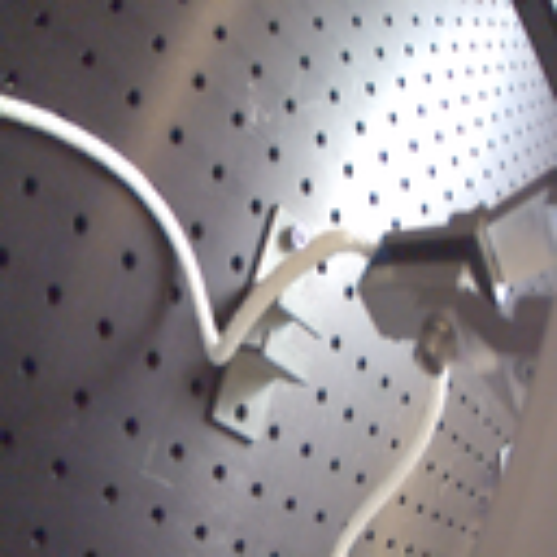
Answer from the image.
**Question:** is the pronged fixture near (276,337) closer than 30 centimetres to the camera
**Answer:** yes

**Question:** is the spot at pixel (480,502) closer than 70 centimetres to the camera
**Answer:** yes

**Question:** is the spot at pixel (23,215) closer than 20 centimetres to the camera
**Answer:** yes

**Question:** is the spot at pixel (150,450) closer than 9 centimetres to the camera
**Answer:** no

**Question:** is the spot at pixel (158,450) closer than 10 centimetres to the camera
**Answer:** no

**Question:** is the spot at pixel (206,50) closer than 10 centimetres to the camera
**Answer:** no

